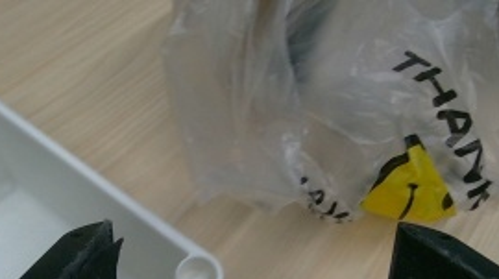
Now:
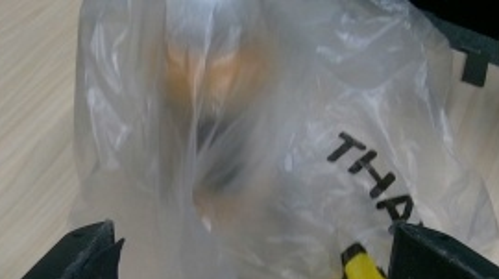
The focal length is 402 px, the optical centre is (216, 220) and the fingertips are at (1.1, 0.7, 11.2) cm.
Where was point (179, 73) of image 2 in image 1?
out of view
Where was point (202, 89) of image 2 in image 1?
out of view
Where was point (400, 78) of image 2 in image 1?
[469, 9]
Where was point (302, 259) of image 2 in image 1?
[369, 128]
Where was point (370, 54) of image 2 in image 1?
out of view
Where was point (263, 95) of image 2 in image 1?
out of view
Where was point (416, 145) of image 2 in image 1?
[478, 75]
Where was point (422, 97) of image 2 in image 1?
[490, 26]
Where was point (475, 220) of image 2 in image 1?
out of view
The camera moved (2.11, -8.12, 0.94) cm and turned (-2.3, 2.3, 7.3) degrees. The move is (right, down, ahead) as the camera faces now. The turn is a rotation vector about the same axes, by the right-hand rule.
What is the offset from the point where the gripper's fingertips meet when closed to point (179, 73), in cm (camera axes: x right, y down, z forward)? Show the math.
Match in image 1: out of view, so can't triangulate
Estimated depth ~ 17.8 cm
Right of the camera = (x - centre x) * depth / focal length = (179 - 216) * 17.8 / 402 = -1.6 cm
Down from the camera = (y - centre y) * depth / focal length = (73 - 220) * 17.8 / 402 = -6.5 cm
Offset = (right, down, depth) - fingertips = (-1.6, -6.5, 17.8) - (1.1, 0.7, 11.2) = (-2.7, -7.2, 6.6) cm
Between the fingers? no
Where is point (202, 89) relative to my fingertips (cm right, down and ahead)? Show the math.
Match in image 1: out of view, so can't triangulate
Estimated depth ~ 18.3 cm
Right of the camera = (x - centre x) * depth / focal length = (202 - 216) * 18.3 / 402 = -0.6 cm
Down from the camera = (y - centre y) * depth / focal length = (89 - 220) * 18.3 / 402 = -6.0 cm
Offset = (right, down, depth) - fingertips = (-0.6, -6.0, 18.3) - (1.1, 0.7, 11.2) = (-1.7, -6.7, 7.1) cm
Between the fingers? no
